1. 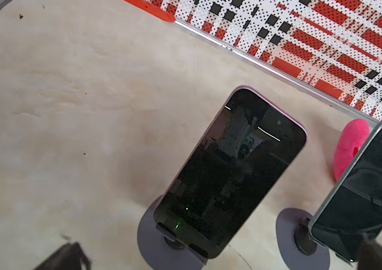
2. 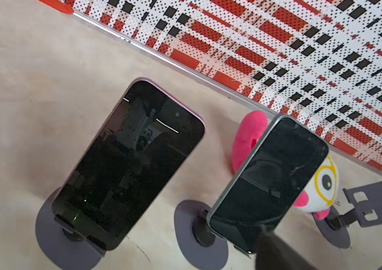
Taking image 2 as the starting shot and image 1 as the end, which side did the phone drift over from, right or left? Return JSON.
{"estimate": "left"}
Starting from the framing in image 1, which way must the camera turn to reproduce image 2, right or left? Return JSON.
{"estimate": "right"}
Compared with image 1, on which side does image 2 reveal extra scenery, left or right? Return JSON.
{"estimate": "right"}
